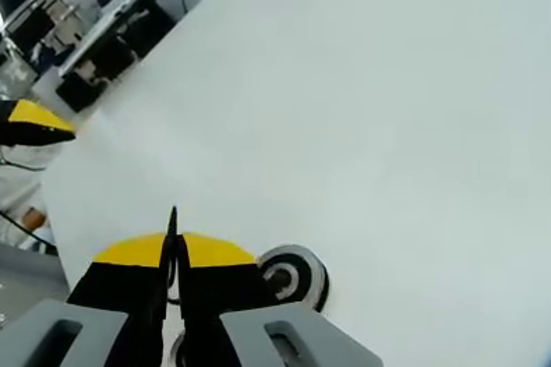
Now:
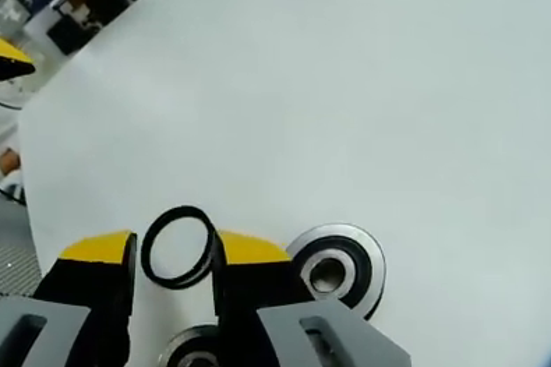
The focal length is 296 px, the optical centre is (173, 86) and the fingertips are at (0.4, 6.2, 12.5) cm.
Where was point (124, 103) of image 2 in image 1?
[141, 159]
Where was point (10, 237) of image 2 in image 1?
[46, 282]
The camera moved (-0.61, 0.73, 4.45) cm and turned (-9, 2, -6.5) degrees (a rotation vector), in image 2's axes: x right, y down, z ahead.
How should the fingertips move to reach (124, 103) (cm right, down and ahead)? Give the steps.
In image 1: (141, 159)
Lens distortion: small
Without the rotation = (141, 159) rotated by (9, -2, 6.5) degrees = (126, 107)
Disparity in y = 107 - 103 = 4 px, too small to triangulate
Depth: about 28.3 cm
Right of the camera = (x - centre x) * depth / focal length = (124 - 173) * 28.3 / 296 = -4.7 cm
Down from the camera = (y - centre y) * depth / focal length = (103 - 86) * 28.3 / 296 = 1.6 cm
Offset = (right, down, depth) - fingertips = (-4.7, 1.6, 28.3) - (0.4, 6.2, 12.5) = (-5.1, -4.6, 15.8) cm
Would closing now pinch that exact spot? no
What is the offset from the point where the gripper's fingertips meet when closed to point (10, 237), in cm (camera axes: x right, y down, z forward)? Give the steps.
In image 1: (46, 282)
Lens distortion: too large to triangulate
Depth: about 21.7 cm
Right of the camera: about -15.1 cm
Down from the camera: about 14.0 cm
Offset = (right, down, depth) - fingertips = (-15.1, 14.0, 21.7) - (0.4, 6.2, 12.5) = (-15.5, 7.8, 9.2) cm
Would closing now pinch that exact spot? no
